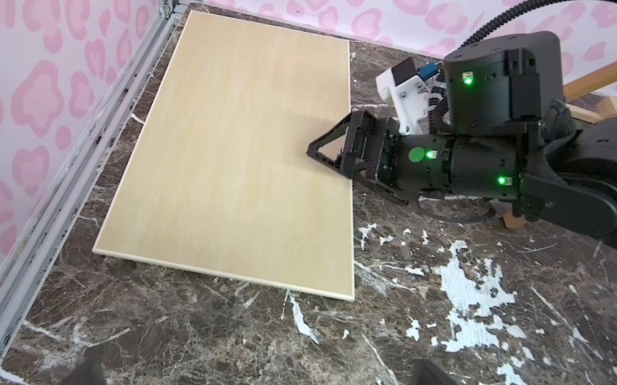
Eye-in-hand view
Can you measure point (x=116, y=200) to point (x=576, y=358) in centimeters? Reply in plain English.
The 3D distance between point (x=116, y=200) and point (x=576, y=358) comes to 56.9 centimetres.
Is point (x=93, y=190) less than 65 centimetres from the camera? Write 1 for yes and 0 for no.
1
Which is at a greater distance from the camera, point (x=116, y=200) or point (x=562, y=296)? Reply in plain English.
Ranking point (x=116, y=200) and point (x=562, y=296) by depth, the farther comes out as point (x=562, y=296).
